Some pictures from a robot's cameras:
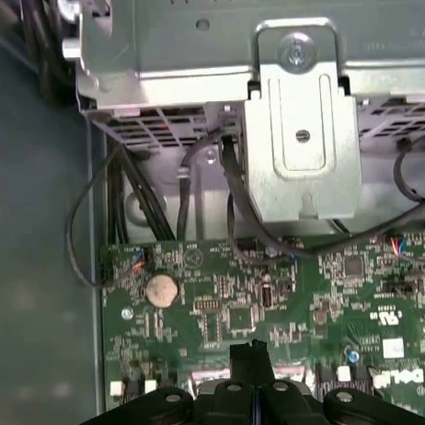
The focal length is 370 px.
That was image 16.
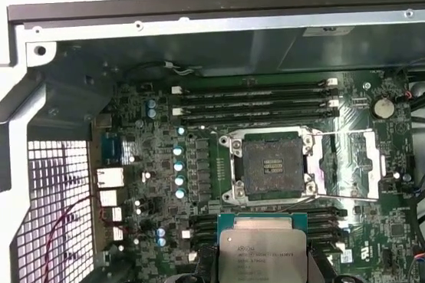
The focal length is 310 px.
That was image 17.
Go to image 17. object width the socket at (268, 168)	86 mm.
